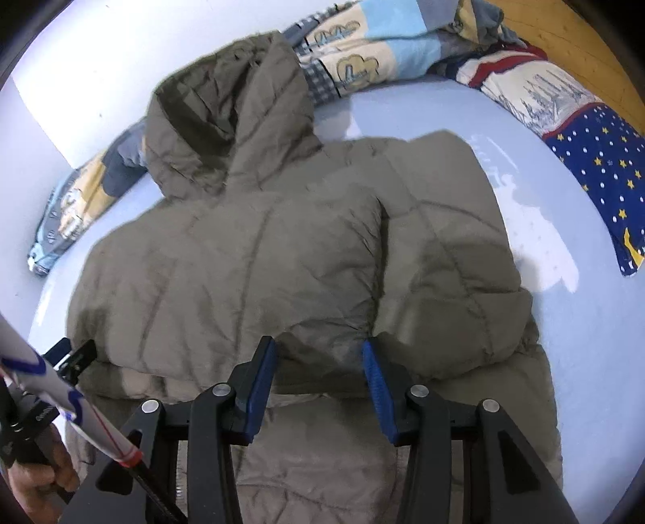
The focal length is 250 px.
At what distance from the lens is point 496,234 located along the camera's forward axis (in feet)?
0.430

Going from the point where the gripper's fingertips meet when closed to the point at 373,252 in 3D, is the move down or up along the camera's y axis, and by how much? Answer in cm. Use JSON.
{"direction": "up", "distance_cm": 5.1}

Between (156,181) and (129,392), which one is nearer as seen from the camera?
(129,392)

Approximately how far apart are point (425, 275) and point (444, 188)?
69mm

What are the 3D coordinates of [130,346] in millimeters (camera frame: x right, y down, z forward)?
(-134, 49, 135)

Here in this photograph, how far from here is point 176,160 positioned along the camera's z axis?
266 mm

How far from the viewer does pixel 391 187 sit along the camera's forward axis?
0.167 metres

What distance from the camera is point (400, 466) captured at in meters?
0.098

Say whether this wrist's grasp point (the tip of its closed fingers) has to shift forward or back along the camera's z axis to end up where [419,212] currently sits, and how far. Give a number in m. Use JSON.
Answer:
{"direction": "forward", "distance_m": 0.021}

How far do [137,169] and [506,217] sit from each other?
73.4 cm

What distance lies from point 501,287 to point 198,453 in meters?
0.160

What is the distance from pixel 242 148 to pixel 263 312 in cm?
21.2

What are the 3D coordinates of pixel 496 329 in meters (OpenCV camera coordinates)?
(0.098, 0.028, 0.111)

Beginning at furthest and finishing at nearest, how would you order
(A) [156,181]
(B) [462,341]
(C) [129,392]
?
(A) [156,181], (C) [129,392], (B) [462,341]

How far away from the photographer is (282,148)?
0.810ft

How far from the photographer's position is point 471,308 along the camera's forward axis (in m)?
0.117

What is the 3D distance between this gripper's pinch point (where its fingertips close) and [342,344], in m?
0.015

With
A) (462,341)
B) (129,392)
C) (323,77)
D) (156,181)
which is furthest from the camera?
(323,77)

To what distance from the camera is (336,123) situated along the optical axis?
34.3 centimetres

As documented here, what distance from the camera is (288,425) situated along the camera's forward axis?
0.125m

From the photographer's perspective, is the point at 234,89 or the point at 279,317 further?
the point at 234,89

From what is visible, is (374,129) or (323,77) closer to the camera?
(374,129)

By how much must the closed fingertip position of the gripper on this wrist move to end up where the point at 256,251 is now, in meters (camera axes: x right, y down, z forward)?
(-0.039, -0.052, 0.015)

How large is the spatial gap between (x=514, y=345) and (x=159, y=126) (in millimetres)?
441

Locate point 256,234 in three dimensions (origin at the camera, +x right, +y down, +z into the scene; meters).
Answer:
(-0.039, -0.028, 0.152)

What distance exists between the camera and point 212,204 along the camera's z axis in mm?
196

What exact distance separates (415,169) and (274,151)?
0.517 feet
